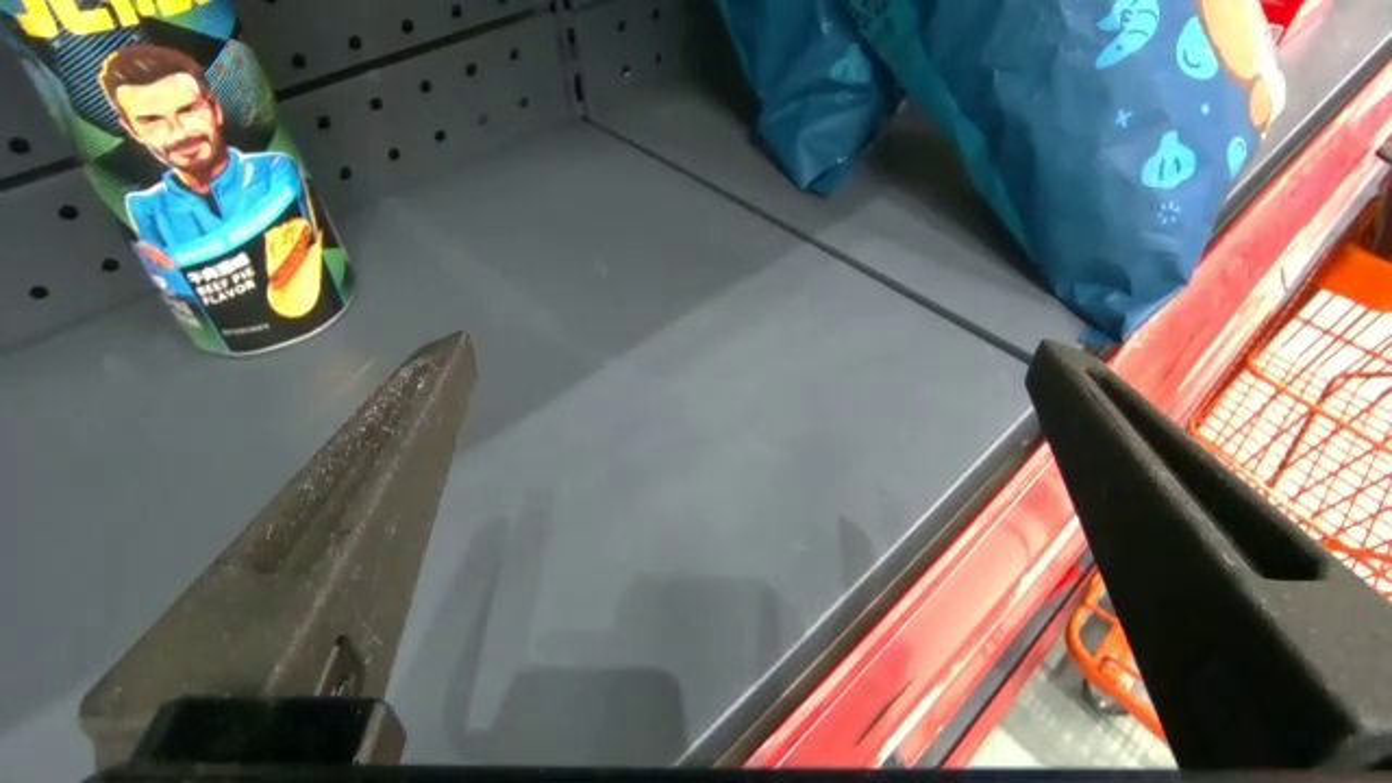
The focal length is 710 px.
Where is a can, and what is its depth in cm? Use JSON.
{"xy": [146, 77], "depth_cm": 22.8}
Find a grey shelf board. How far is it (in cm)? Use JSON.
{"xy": [736, 416], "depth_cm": 26.0}
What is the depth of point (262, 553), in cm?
8.0
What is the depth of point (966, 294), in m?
0.305
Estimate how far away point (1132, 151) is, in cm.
26.6
